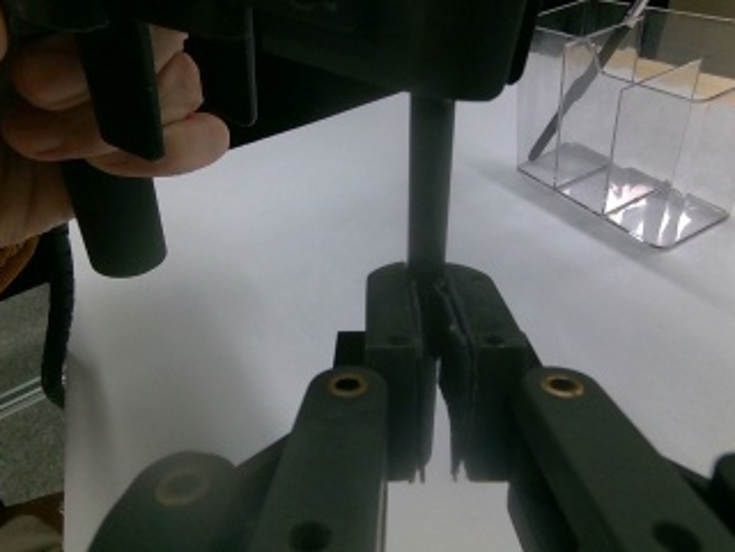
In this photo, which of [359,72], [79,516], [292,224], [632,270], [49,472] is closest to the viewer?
[359,72]

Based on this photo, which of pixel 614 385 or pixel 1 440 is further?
pixel 1 440

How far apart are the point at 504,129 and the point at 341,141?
0.464 feet

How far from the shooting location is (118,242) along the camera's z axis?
15.5cm

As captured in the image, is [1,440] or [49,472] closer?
[49,472]

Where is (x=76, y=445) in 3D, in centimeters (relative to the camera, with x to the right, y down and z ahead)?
(-13.8, 8.0, 23.9)

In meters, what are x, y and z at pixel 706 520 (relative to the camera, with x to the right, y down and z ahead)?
(0.033, 0.024, 0.047)

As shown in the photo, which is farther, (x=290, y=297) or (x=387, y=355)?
(x=290, y=297)

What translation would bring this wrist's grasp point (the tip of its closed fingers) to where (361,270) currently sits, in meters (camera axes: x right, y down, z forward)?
(-0.015, -0.010, 0.188)

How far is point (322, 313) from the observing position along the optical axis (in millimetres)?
278

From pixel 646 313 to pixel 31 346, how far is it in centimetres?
155.3

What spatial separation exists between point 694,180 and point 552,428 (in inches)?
9.64

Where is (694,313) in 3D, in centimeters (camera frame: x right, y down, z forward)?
(15.6, 1.8, 23.2)

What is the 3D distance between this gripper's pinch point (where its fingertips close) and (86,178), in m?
0.104

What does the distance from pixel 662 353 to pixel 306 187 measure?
271mm

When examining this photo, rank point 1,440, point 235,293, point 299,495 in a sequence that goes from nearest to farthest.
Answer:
1. point 299,495
2. point 235,293
3. point 1,440

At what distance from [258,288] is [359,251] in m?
0.066

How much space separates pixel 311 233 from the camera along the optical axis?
0.340m

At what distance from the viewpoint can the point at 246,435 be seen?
8.87 inches

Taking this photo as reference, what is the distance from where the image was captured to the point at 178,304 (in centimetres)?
30.8

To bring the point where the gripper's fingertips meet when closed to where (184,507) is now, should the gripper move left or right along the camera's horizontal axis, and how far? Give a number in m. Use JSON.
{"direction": "left", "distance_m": 0.031}

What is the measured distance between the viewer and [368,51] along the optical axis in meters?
0.070

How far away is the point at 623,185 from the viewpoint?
27.1cm

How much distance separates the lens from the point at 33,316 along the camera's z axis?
147.2 cm

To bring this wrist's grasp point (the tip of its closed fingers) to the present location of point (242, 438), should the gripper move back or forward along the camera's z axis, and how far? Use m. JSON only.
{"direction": "forward", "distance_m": 0.112}

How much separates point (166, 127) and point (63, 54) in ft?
0.104

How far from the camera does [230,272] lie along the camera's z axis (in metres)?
0.323
